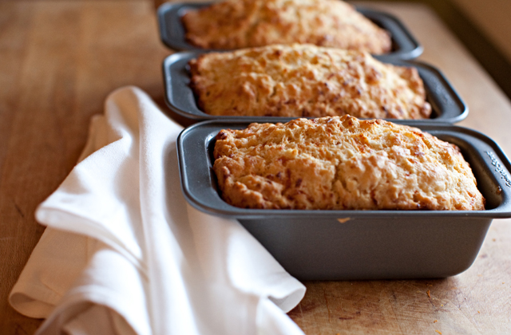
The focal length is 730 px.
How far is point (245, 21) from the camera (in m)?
0.477
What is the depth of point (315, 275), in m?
0.332
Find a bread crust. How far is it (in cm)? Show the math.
Position in the image: (342, 168)
Endpoints: (215, 159), (474, 178)
Span in the image = sqrt((474 - 215)^2 + (178 - 159)^2) = 260 px
Actual span: about 11.8 cm
Depth = focal length * actual span / span in the image = 730 * 11.8 / 260 = 33.1 cm
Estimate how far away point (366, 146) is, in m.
0.339
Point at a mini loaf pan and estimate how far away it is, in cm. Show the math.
Position in the image: (192, 111)
Endpoints: (165, 87), (462, 101)
Span in the image = sqrt((462 - 165)^2 + (101 - 87)^2) = 297 px
Actual span: about 16.7 cm
Depth = focal length * actual span / span in the image = 730 * 16.7 / 297 = 41.0 cm
